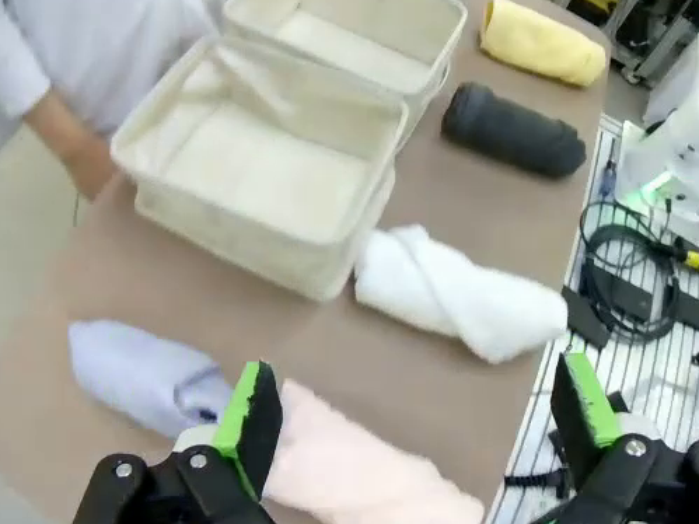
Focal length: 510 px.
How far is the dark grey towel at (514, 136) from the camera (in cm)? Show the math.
True size ≈ 8.5 cm
Edge pixels: (503, 161), (528, 108)
Apparent size = √((528 - 503)² + (161 - 108)²) = 59 px
Distance = focal length · true size / apparent size = 510 · 8.5 / 59 = 73.5 cm
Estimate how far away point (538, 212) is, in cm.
71.2
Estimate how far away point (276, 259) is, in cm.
52.9
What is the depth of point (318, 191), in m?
0.637
